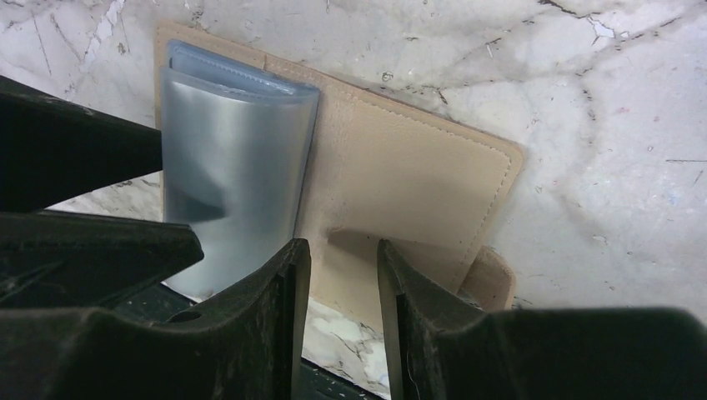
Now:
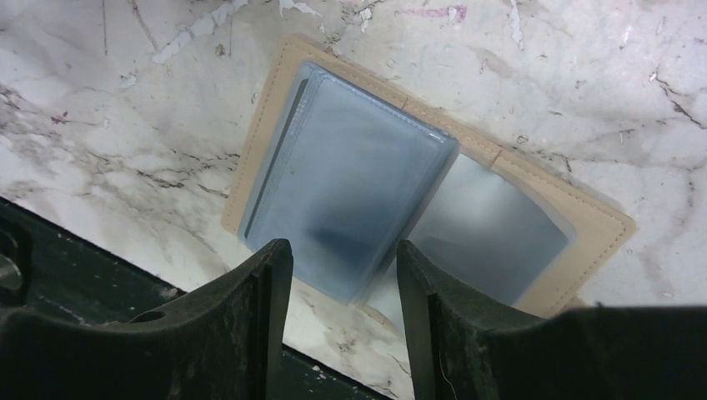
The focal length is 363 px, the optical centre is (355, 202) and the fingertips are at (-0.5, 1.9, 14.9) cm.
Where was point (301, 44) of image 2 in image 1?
[170, 25]
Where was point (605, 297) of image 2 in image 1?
[526, 250]
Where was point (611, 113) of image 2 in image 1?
[470, 24]
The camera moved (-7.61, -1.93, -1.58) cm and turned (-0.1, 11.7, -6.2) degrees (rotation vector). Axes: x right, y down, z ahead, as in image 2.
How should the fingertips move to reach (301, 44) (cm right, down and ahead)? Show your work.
In image 1: (170, 25)
Lens distortion: small
Without the rotation = (170, 25) rotated by (0.1, -11.7, 6.2) degrees = (89, -26)
Disparity in x = 89 − 301 = -212 px
Pixels from centre = 89 − 355 = -266 px
Depth = (focal length × move right − pixels from centre × move ahead) ÷ disparity = (363 × (-7.61) − (-266) × (-1.58)) ÷ (-212) = (-2762.43 − 420.28) ÷ (-212) = -3182.71 ÷ (-212) = 15.0 cm
Right of the camera = (x − centre x) × depth ÷ focal length = (301 − 355) × 15.0 ÷ 363 = -2.2 cm
Down from the camera = (y − centre y) × depth ÷ focal length = (44 − 202) × 15.0 ÷ 363 = -6.5 cm
From the fingertips = (right, down, depth) − fingertips = (-2.2, -6.5, 15.0) − (-0.5, 1.9, 14.9) = (-1.7, -8.4, 0.1) cm
Between the fingers? no
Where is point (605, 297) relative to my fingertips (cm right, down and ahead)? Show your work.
In image 1: (526, 250)
Lens distortion: small
Without the rotation = (526, 250) rotated by (0.1, -11.7, 6.2) degrees = (437, 259)
Disparity in x = 437 − 605 = -168 px
Pixels from centre = 437 − 355 = 82 px
Depth = (focal length × move right − pixels from centre × move ahead) ÷ disparity = (363 × (-7.61) − 82 × (-1.58)) ÷ (-168) = (-2762.43 − (-129.56)) ÷ (-168) = -2632.87 ÷ (-168) = 15.7 cm
Right of the camera ≈ 11.0 cm
Down from the camera ≈ 4.2 cm
From the fingertips = (right, down, depth) − fingertips = (11.0, 4.2, 15.7) − (-0.5, 1.9, 14.9) = (11.5, 2.3, 0.8) cm
Between the fingers? no
